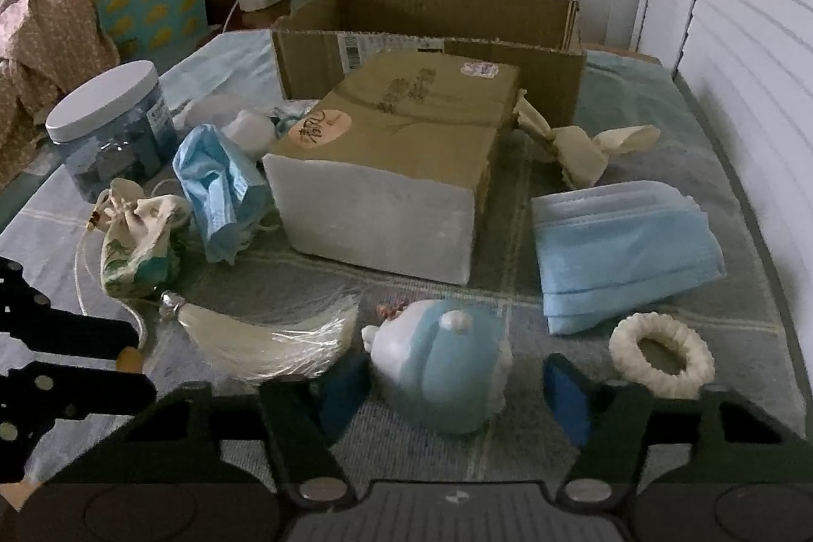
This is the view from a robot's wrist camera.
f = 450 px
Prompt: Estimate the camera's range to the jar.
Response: About 22.0 centimetres.

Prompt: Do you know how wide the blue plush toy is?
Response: About 4.5 centimetres.

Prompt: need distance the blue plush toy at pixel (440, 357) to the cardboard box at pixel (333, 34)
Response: About 24.1 centimetres.

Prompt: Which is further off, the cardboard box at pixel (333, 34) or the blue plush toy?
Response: The cardboard box.

